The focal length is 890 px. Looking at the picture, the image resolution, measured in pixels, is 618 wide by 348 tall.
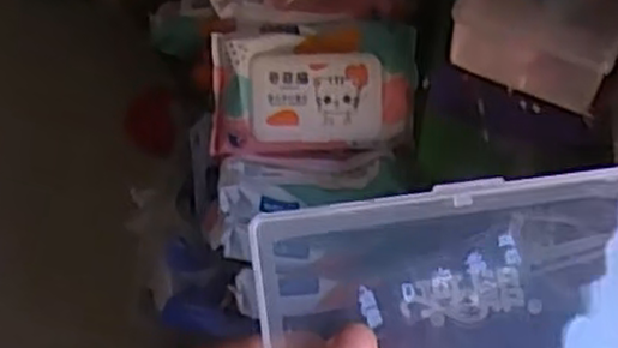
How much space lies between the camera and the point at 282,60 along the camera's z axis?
25.54 inches

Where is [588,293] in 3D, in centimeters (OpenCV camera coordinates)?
(17.3, 7.4, 54.4)

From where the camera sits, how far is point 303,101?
645 millimetres

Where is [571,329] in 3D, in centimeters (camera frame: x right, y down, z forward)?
(16.2, 9.6, 54.3)

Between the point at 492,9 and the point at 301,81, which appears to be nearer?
the point at 492,9

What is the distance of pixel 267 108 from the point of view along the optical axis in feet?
2.124

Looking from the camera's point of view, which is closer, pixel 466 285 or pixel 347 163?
pixel 466 285

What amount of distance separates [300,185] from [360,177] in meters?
0.045

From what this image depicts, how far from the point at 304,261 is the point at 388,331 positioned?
0.079 meters

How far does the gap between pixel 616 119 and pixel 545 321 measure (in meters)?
0.133

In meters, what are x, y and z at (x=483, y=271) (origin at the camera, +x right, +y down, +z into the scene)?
(0.072, 0.041, 0.367)

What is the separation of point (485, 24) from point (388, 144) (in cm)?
17.1

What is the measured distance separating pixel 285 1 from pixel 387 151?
5.26 inches

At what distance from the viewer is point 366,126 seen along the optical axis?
2.123ft

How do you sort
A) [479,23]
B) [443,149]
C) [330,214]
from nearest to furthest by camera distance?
[330,214]
[479,23]
[443,149]

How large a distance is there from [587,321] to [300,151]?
0.791ft

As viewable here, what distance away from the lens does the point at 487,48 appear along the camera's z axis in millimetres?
512

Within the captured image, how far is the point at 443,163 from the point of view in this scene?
2.072ft

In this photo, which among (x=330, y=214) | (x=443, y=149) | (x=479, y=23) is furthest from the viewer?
(x=443, y=149)

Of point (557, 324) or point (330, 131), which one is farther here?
point (330, 131)

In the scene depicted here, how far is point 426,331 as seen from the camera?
61.0 centimetres

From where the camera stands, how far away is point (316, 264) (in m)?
0.645

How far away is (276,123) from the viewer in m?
0.646
